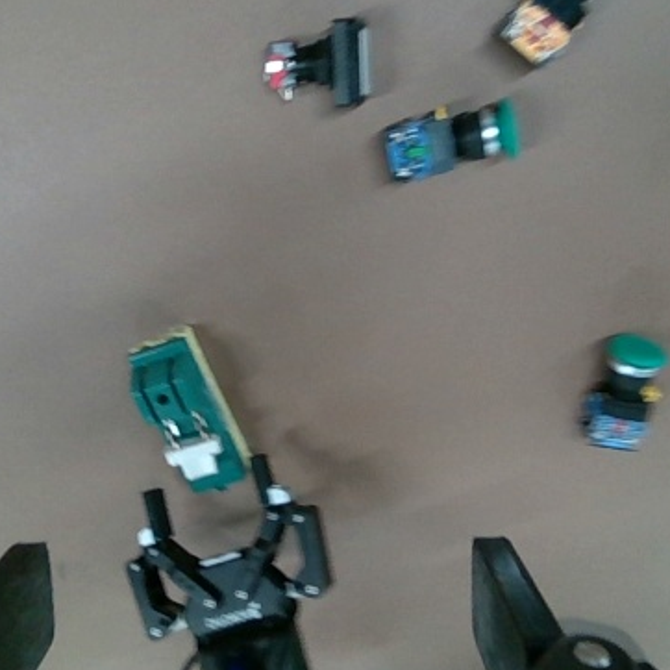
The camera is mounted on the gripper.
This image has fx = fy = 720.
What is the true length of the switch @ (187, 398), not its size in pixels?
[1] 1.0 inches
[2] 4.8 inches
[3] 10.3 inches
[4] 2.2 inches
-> 2
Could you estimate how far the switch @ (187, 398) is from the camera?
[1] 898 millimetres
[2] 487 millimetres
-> 2
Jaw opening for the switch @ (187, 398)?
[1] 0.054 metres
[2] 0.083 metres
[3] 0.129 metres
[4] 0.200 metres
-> 1
